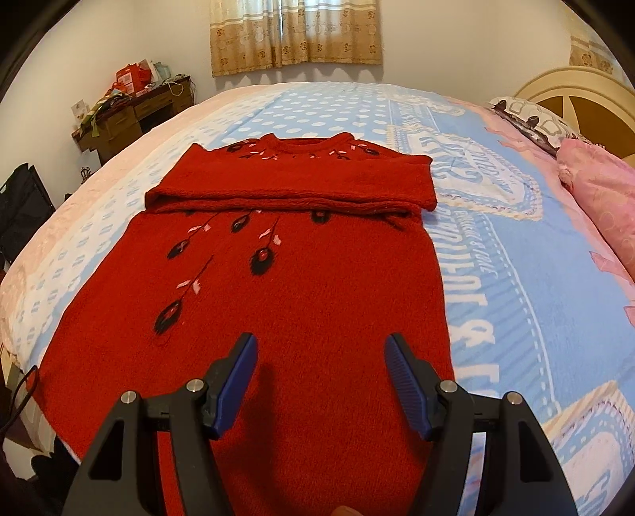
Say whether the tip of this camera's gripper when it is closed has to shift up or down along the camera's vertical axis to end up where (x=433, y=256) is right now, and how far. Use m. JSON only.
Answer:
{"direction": "up", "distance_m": 0.051}

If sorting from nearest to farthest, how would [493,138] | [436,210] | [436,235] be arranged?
[436,235] < [436,210] < [493,138]

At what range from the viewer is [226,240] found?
0.708 feet

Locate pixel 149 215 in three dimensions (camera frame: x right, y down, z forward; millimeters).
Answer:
(-228, -78, 262)

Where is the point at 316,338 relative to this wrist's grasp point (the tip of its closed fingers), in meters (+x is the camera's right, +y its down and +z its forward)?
(-0.003, 0.002, 0.013)

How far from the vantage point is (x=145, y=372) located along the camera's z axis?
123 millimetres

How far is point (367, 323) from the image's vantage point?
0.15 m

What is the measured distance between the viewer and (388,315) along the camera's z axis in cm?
15.1

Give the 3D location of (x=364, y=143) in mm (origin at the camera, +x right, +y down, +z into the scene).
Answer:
(73, -215, 358)

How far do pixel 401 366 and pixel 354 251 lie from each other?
0.398 feet

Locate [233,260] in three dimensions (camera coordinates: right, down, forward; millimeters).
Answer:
(-72, -11, 195)

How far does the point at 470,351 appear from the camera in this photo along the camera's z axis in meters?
0.13

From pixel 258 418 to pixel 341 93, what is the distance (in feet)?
3.13

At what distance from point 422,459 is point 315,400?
64mm

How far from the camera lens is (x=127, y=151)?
1.768 ft

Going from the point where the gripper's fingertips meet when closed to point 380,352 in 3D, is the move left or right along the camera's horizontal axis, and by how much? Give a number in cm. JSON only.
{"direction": "right", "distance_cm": 3.3}

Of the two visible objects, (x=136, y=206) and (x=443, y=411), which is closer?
(x=443, y=411)

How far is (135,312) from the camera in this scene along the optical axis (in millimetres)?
158

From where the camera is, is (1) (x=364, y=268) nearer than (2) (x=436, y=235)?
Yes

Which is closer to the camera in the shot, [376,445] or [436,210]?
[376,445]

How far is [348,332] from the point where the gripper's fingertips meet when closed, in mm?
22

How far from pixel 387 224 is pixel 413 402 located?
0.18 metres

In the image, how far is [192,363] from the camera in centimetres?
13.0

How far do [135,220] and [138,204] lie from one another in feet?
0.28

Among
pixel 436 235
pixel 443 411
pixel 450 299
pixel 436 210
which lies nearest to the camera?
pixel 443 411

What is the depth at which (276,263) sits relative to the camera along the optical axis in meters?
0.19

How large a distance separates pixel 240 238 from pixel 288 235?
4.5cm
